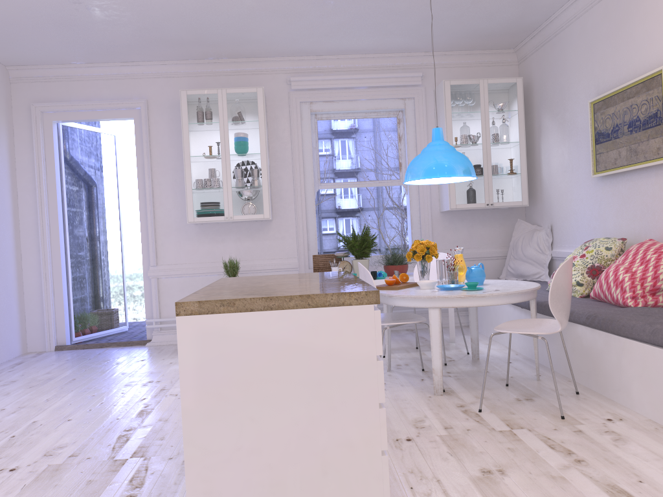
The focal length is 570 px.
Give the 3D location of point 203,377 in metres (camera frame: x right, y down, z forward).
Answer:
(-0.41, 0.41, 1.83)

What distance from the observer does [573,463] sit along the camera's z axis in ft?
8.08

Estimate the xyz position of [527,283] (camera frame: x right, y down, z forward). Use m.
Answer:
(1.37, 0.24, 4.03)

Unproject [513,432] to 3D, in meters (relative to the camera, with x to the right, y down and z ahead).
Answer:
(0.91, 0.92, 2.87)

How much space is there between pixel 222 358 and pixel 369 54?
490 centimetres

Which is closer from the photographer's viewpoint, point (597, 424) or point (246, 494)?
point (246, 494)

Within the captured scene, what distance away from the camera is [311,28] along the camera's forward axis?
5.21 metres

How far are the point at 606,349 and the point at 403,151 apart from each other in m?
3.48

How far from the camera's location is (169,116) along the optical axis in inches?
236

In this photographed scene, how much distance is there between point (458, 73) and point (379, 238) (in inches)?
150

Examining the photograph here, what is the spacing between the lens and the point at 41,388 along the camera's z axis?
4331 mm

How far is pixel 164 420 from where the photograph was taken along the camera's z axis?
3363mm

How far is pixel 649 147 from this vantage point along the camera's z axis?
3928mm

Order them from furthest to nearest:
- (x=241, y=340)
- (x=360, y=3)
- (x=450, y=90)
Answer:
(x=450, y=90)
(x=360, y=3)
(x=241, y=340)

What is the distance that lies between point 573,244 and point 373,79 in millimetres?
2608

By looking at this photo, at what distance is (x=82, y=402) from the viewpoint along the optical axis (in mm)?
3862

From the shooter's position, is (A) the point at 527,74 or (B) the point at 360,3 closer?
(B) the point at 360,3

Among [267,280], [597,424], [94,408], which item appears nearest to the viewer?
[267,280]

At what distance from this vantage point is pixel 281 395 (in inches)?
72.6

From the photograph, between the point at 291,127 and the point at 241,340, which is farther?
the point at 291,127

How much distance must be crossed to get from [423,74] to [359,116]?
80 centimetres

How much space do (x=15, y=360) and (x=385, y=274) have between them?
3.64 metres

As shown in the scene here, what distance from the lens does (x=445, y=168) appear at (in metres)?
4.16
